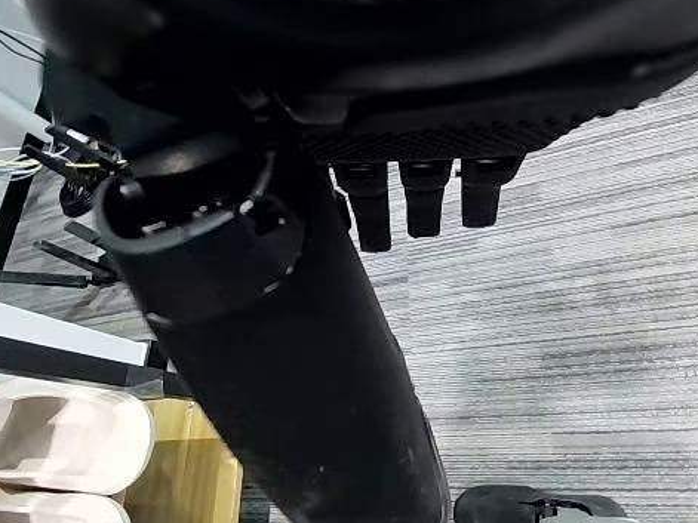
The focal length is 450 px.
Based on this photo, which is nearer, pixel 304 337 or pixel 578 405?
pixel 304 337

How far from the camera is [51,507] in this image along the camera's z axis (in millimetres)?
419

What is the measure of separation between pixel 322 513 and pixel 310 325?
0.180 feet

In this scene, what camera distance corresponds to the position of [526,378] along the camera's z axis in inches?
22.57

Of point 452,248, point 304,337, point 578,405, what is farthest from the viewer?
point 452,248

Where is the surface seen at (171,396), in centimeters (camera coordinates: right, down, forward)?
(-20.7, 15.7, 52.9)

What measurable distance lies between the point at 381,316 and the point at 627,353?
57.1 cm

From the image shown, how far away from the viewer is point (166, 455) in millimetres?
668

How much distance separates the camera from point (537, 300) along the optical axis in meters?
0.607

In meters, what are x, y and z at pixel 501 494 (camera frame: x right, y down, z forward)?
(0.185, 0.282, 0.526)

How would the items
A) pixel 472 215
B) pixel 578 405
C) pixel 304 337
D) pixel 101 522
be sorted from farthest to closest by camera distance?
pixel 578 405, pixel 101 522, pixel 472 215, pixel 304 337

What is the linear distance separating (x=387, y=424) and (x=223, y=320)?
0.148 feet

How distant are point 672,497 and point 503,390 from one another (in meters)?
0.209

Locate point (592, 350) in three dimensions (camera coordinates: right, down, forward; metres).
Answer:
(0.312, 0.114, 0.555)

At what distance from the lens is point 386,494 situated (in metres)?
0.102

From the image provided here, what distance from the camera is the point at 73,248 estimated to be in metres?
1.150

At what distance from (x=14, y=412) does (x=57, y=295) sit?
2.677 ft

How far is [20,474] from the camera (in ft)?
1.417

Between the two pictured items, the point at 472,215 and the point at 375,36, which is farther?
the point at 472,215

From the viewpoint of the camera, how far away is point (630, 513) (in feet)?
1.567

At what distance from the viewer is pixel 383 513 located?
104 millimetres

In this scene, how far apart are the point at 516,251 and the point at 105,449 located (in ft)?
1.827

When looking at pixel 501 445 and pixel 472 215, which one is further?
pixel 501 445
